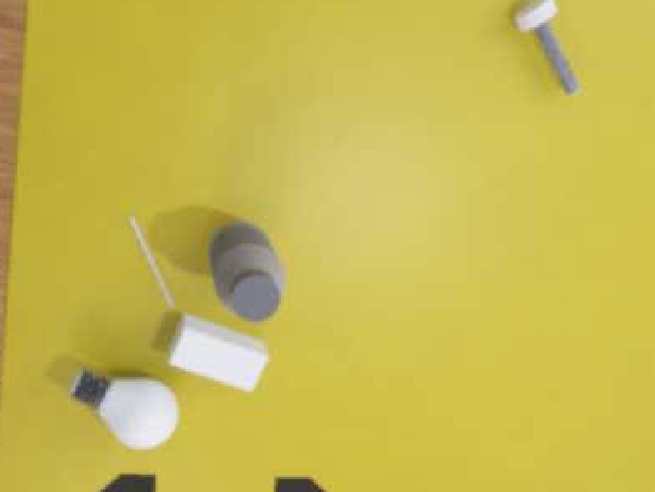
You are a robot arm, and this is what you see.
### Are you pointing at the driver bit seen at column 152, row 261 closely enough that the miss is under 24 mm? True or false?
False

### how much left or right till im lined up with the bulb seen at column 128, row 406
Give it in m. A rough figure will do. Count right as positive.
-0.07

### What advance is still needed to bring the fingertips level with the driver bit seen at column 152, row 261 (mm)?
355

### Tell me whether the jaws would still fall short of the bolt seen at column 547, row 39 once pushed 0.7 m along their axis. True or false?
False

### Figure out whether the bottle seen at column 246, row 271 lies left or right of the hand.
right

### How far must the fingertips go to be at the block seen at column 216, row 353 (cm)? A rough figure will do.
35

